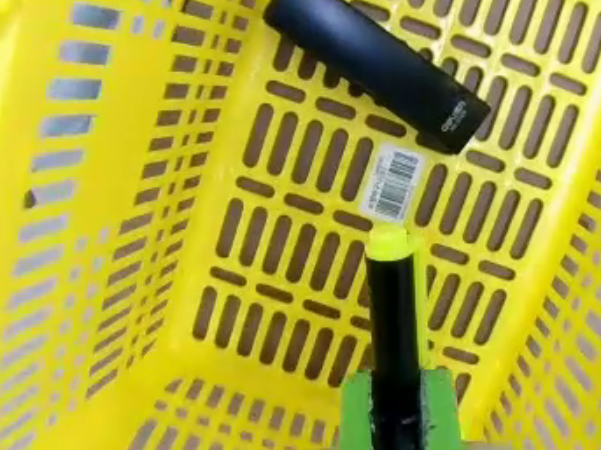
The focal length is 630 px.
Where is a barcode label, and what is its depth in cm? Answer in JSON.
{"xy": [398, 167], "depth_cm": 32.7}
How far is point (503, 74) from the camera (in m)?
0.31
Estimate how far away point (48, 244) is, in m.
0.20
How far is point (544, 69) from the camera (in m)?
0.31
